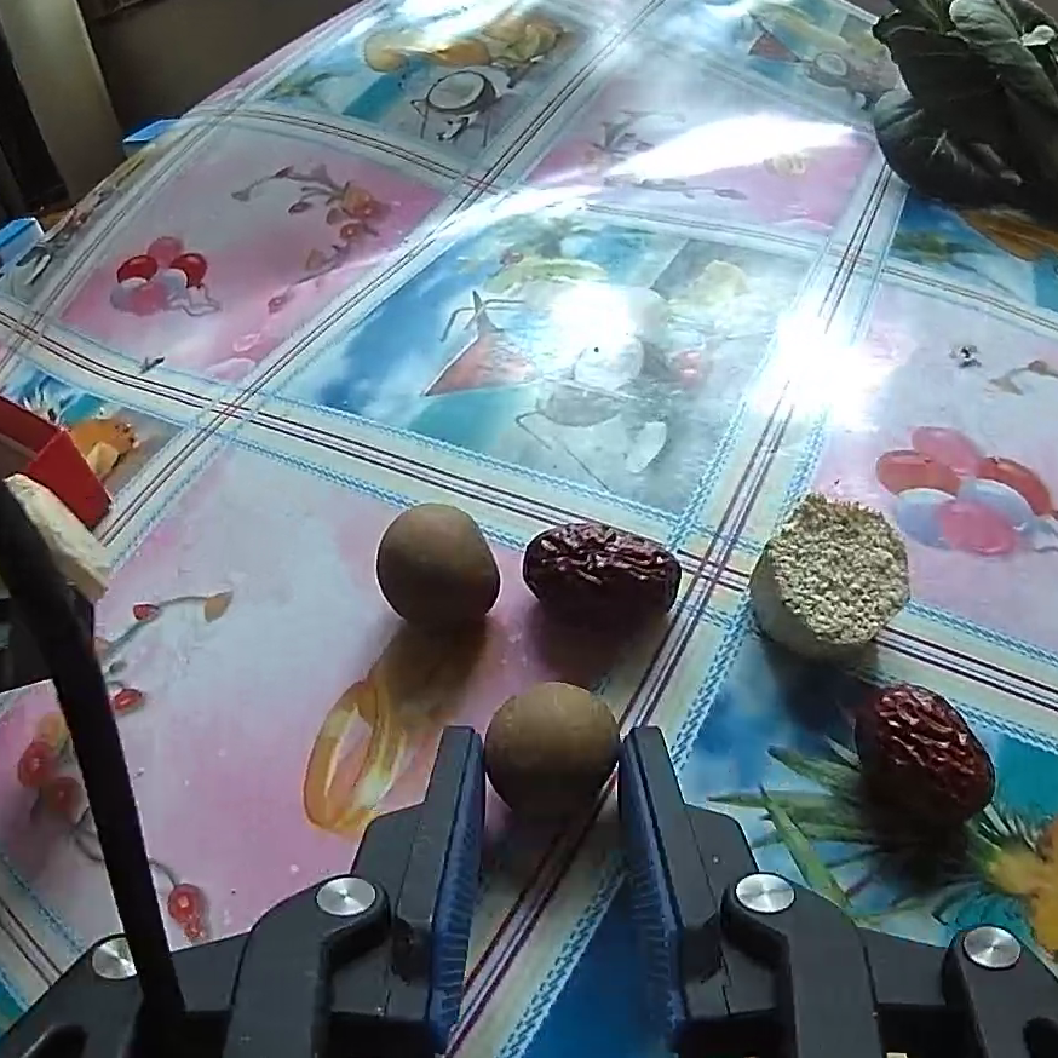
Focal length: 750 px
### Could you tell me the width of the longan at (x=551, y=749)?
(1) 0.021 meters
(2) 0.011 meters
1

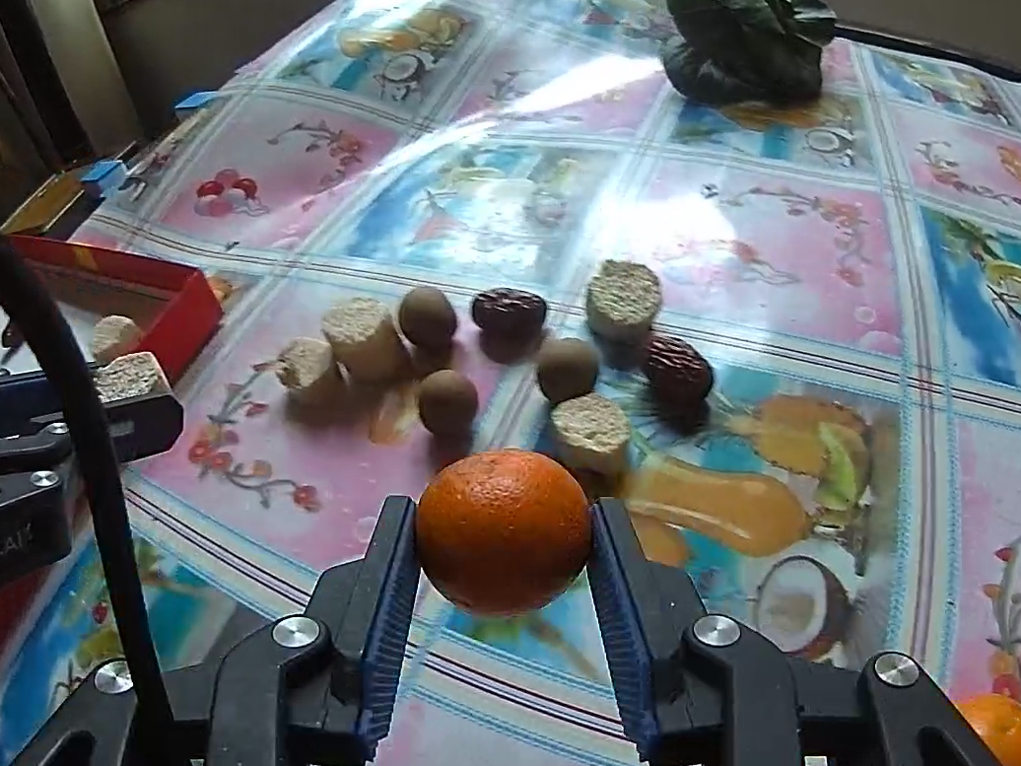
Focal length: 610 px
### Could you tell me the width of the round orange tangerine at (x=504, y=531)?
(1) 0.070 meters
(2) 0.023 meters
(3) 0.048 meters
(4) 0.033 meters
4

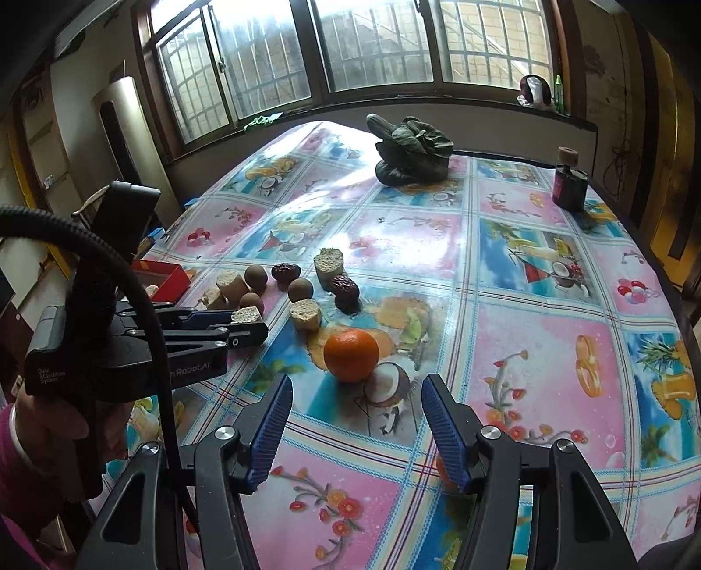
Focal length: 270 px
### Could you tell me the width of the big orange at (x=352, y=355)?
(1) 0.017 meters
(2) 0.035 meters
2

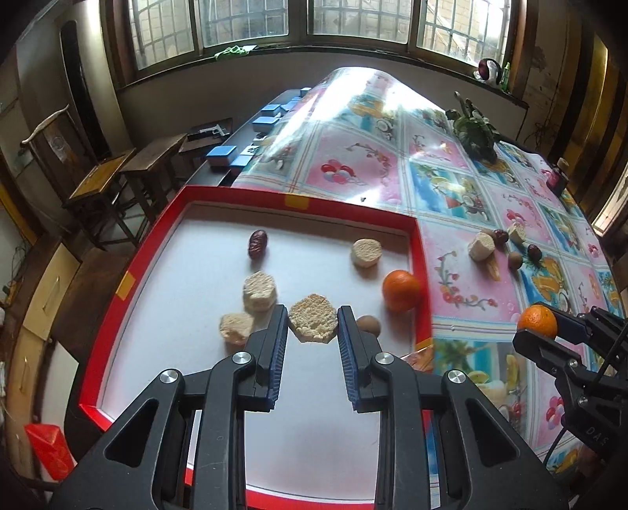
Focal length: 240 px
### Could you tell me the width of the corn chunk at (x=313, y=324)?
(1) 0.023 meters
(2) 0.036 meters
1

